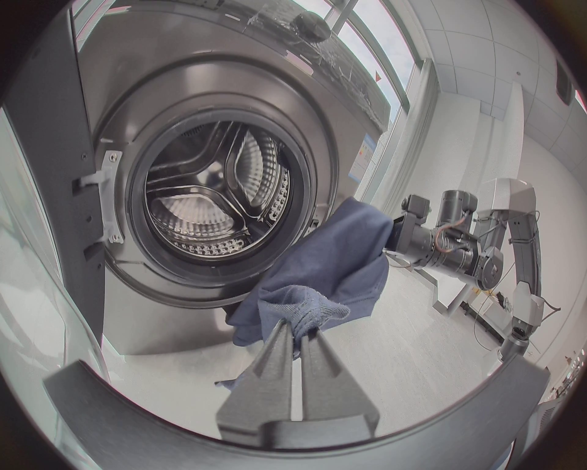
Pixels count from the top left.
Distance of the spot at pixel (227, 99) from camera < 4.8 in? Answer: Nope.
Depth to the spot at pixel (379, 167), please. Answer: 1789 mm.
